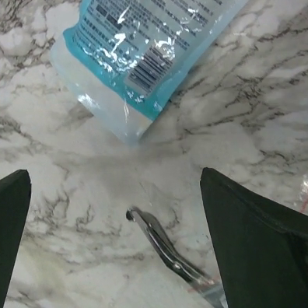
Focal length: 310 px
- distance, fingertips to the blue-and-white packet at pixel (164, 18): 98 mm
